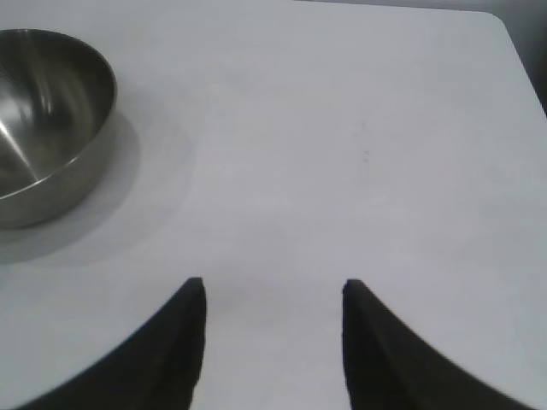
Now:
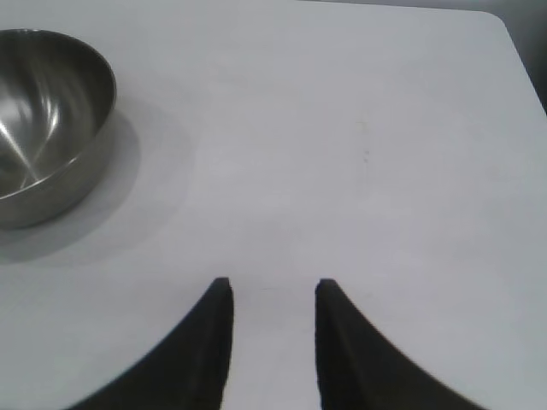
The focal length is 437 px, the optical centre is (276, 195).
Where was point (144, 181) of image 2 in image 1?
[144, 181]
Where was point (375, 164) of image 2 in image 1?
[375, 164]
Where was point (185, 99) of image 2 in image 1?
[185, 99]
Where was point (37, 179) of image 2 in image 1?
[37, 179]
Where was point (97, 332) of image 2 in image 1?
[96, 332]
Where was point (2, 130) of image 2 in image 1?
[3, 130]
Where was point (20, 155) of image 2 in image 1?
[21, 154]
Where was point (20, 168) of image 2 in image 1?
[20, 168]
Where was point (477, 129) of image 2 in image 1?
[477, 129]
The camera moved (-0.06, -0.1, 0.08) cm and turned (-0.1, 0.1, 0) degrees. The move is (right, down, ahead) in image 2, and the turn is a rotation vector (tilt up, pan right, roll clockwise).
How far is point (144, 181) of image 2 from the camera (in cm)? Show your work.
In image 1: (144, 181)
Lens distortion: small
Corrected for the turn = (144, 181) rotated by (0.1, -0.1, 0) degrees = (143, 180)
Shift in x = 143 - 144 = -1 px, too small to triangulate
Depth by eye ~ 41.7 cm
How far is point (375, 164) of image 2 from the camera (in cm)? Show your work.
In image 1: (375, 164)
Lens distortion: small
Corrected for the turn = (375, 164) rotated by (0.1, -0.1, 0) degrees = (374, 163)
Shift in x = 374 - 375 = -1 px, too small to triangulate
Depth by eye ~ 43.4 cm
